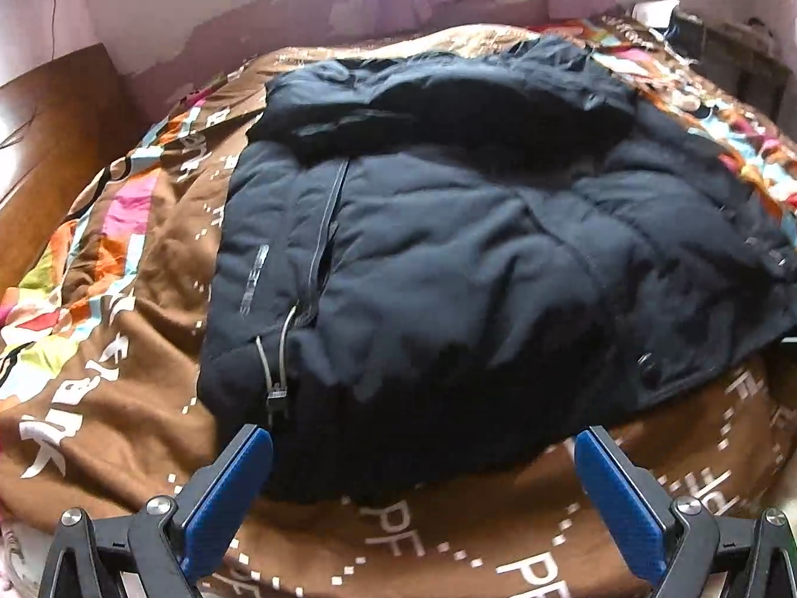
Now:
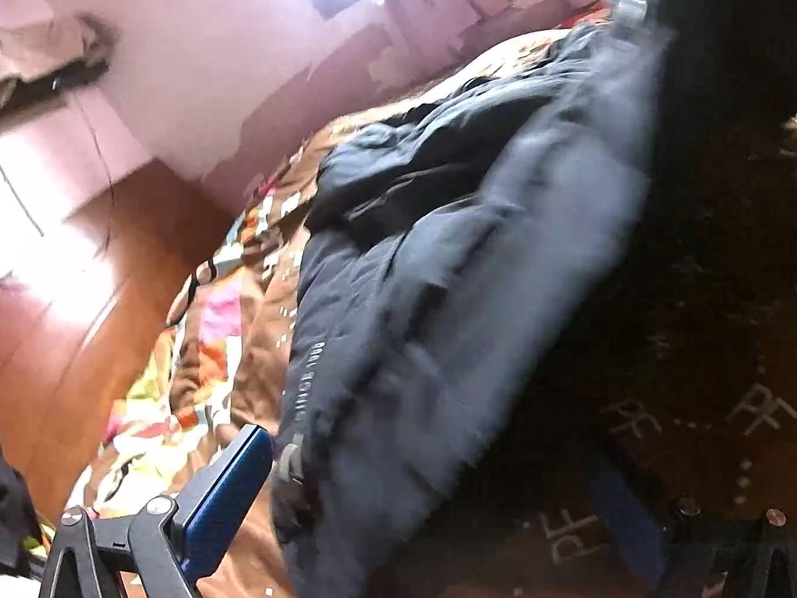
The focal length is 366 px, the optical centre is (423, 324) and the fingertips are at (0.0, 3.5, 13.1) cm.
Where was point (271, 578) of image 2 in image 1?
[177, 465]
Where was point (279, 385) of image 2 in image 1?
[192, 276]
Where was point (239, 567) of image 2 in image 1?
[139, 453]
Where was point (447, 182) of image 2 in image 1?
[397, 128]
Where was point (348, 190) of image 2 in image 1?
[303, 110]
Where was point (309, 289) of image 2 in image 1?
[243, 189]
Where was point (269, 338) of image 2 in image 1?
[187, 231]
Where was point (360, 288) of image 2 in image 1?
[309, 209]
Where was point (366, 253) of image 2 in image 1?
[309, 170]
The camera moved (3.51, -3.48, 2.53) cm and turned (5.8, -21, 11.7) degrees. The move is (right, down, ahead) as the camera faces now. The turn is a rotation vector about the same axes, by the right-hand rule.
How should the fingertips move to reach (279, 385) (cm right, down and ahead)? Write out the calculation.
Match in image 1: (192, 276)
Lens distortion: too large to triangulate
Depth by eye ≈ 30.7 cm
Right of the camera ≈ -12.9 cm
Down from the camera ≈ 5.4 cm
Offset = (right, down, depth) - fingertips = (-12.9, 5.4, 30.7) - (0.0, 3.5, 13.1) = (-12.9, 1.9, 17.6) cm
Between the fingers? no
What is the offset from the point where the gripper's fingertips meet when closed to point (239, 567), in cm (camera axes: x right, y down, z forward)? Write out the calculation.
Match in image 1: (139, 453)
Lens distortion: too large to triangulate
Depth by eye ≈ 18.1 cm
Right of the camera ≈ -12.3 cm
Down from the camera ≈ 16.2 cm
Offset = (right, down, depth) - fingertips = (-12.3, 16.2, 18.1) - (0.0, 3.5, 13.1) = (-12.3, 12.7, 5.0) cm
Between the fingers? no
